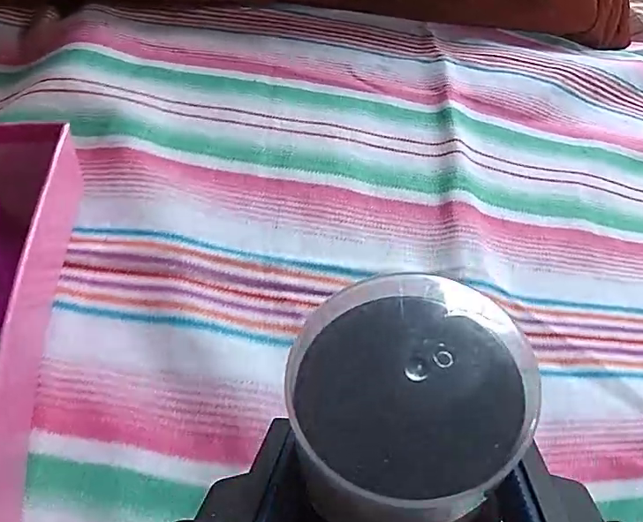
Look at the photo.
- Tell me: the spot at (x=503, y=20) or the spot at (x=90, y=245), which is nearer the camera?
(a) the spot at (x=90, y=245)
(b) the spot at (x=503, y=20)
- a
- Tell me: the spot at (x=344, y=162) or the spot at (x=83, y=275), which is nearer the camera?
(a) the spot at (x=344, y=162)
(b) the spot at (x=83, y=275)
- b
- Tell me: the spot at (x=78, y=520) or the spot at (x=577, y=372), which is nearer the camera?
(a) the spot at (x=577, y=372)
(b) the spot at (x=78, y=520)
- b
